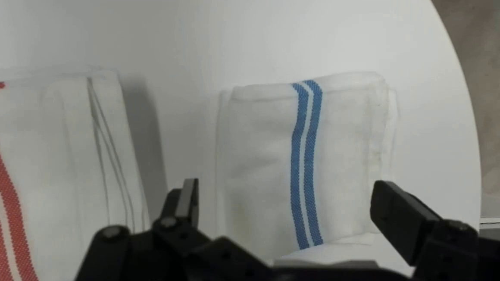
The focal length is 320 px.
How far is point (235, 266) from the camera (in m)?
0.087
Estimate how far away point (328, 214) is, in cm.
28.3
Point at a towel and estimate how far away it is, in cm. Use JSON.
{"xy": [305, 132], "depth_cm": 25.6}
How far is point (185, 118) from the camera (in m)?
0.268
